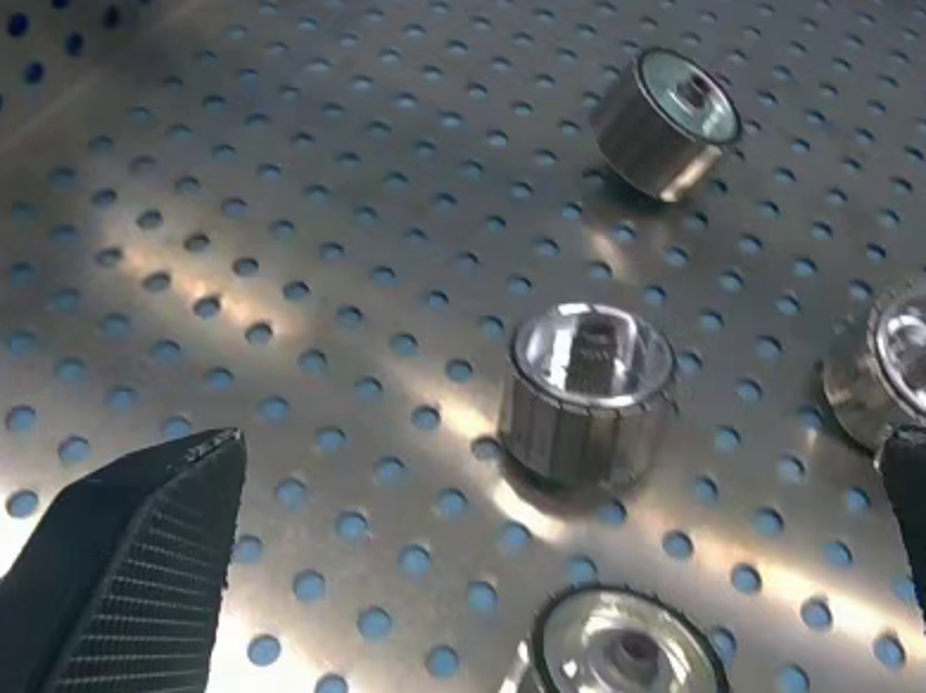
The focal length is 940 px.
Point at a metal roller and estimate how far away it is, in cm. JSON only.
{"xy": [587, 407], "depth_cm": 19.2}
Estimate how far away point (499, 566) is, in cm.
20.3
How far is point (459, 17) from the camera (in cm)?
32.6
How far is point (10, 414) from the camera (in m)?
0.21
